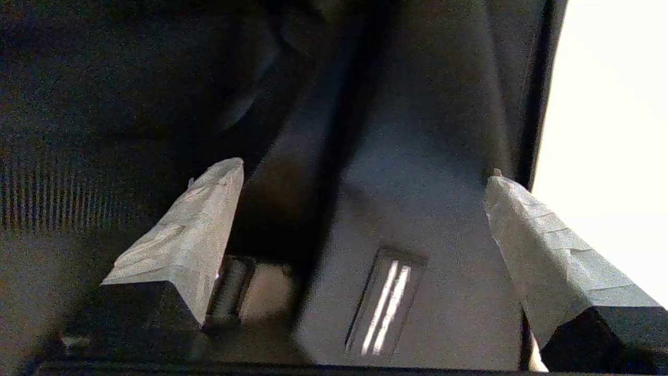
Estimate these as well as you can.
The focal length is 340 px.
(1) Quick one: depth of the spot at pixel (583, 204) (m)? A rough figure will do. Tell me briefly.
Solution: Depth: 0.30 m.
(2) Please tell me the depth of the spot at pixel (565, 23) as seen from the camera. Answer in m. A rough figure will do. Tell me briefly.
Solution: 0.27 m or so.
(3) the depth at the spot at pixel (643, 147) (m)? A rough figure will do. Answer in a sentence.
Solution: The depth is 0.32 m.
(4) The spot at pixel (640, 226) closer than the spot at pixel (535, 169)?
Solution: No
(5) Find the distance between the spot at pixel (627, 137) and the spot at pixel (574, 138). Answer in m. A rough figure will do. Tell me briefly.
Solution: Roughly 0.06 m in a straight line.
